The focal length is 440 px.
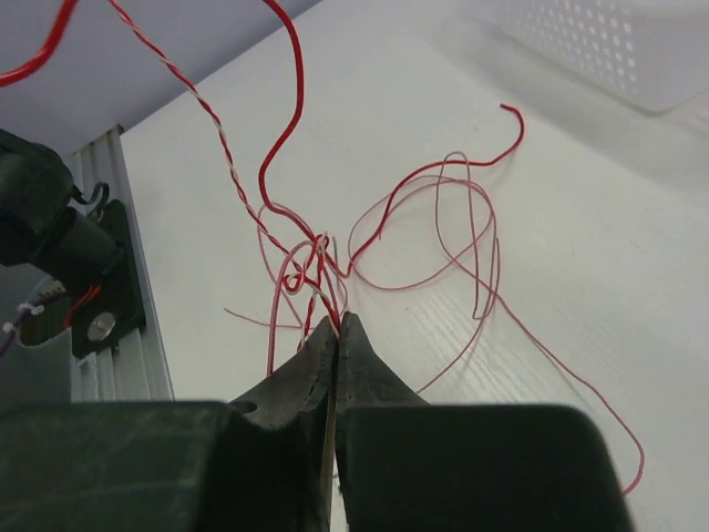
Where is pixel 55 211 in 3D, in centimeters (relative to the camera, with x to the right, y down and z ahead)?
(-24.9, -4.8, 35.8)

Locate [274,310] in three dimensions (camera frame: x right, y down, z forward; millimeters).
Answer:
(-63, 32, 333)

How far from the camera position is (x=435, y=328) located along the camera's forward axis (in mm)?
280

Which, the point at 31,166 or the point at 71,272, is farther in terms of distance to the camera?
the point at 71,272

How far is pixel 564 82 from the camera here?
14.10 inches

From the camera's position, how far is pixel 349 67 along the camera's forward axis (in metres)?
0.492

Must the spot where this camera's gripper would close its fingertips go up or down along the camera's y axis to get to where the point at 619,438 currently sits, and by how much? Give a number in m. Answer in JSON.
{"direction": "down", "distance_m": 0.064}

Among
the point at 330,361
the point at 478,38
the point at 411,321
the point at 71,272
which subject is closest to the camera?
the point at 330,361

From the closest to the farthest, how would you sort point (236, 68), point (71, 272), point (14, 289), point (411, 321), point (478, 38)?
1. point (411, 321)
2. point (71, 272)
3. point (478, 38)
4. point (14, 289)
5. point (236, 68)

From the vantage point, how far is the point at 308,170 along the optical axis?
16.37 inches

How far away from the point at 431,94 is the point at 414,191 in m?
0.121

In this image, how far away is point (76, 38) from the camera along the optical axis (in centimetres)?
54.5

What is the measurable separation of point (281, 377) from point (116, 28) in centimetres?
64.2

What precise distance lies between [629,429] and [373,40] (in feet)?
1.528

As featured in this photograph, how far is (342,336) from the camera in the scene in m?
0.118

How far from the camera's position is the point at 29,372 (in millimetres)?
400

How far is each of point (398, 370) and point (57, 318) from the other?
1.171 ft

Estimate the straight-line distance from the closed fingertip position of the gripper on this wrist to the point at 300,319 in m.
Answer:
0.178

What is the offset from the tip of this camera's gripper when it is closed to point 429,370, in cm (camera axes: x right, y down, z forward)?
(4.9, 4.3, 11.7)

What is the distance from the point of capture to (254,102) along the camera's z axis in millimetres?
525

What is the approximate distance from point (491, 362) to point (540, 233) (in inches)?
3.79

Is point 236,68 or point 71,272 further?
point 236,68

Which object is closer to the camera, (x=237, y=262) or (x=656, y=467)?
(x=656, y=467)

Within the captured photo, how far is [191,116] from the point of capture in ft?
1.858

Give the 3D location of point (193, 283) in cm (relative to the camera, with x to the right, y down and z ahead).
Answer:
(-14.5, 1.3, 38.8)

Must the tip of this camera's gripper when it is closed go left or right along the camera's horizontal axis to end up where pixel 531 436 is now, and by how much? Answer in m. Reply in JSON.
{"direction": "right", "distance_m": 0.018}

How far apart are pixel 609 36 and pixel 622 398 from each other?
0.219 meters
